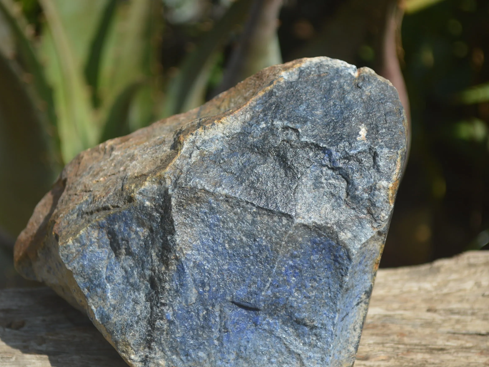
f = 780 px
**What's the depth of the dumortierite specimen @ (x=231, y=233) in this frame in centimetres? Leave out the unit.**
25.6

